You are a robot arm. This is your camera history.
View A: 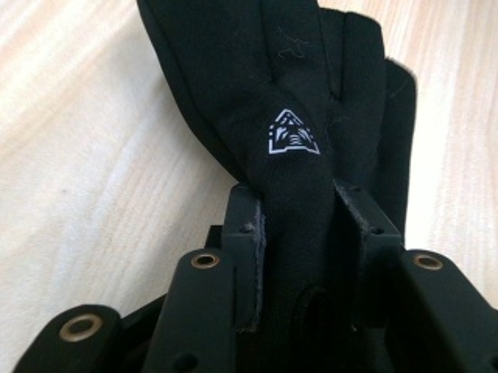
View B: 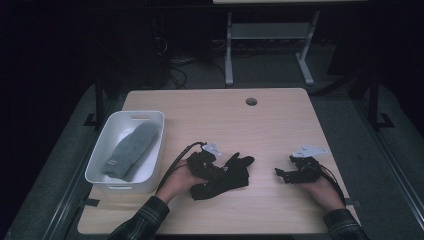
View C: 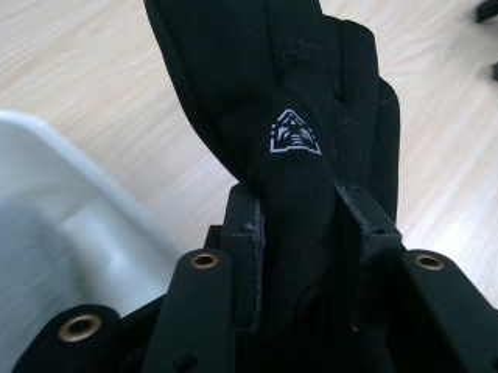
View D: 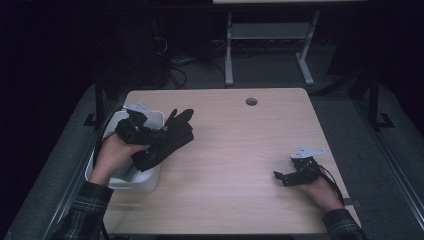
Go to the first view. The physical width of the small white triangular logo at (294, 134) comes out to 1.2 centimeters.
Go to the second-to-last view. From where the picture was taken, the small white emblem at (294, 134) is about 9.7 centimeters away.
